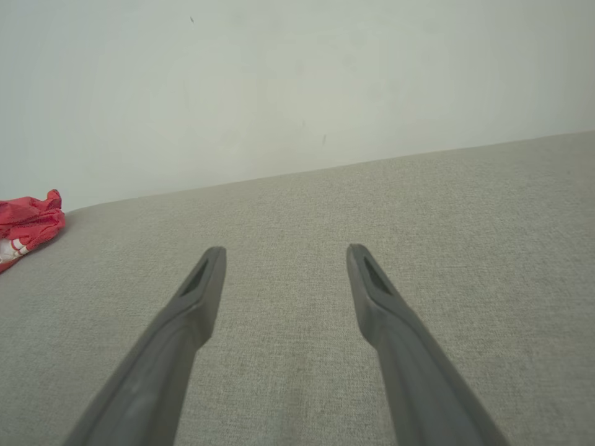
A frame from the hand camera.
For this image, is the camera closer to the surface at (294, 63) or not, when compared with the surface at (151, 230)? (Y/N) N
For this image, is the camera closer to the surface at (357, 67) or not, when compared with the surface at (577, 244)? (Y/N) N
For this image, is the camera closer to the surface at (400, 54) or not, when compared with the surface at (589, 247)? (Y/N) N
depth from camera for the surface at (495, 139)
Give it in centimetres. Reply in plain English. Maybe 53.0 centimetres.
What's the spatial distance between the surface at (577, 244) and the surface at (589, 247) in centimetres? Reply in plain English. I get 0.7 centimetres.
